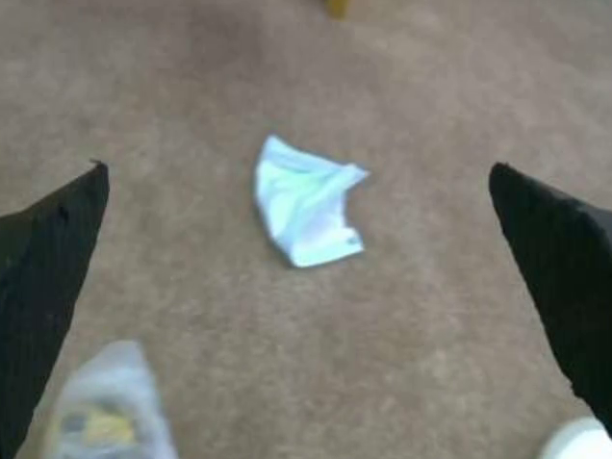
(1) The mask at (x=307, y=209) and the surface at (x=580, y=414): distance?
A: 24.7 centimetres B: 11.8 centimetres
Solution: A
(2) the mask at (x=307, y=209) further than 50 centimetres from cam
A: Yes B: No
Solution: B
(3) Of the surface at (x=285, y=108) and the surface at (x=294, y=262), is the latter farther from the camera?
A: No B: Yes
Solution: A
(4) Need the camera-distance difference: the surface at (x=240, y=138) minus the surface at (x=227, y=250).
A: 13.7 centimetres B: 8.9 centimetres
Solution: B
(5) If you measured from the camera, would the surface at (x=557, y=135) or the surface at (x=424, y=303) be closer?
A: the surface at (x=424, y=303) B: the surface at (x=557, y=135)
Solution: A
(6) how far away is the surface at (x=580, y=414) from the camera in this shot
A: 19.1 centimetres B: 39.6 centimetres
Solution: B
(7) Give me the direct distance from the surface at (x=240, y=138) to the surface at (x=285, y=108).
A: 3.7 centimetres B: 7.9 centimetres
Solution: B
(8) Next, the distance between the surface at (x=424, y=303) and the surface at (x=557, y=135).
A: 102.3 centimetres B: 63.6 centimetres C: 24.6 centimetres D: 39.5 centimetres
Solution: D
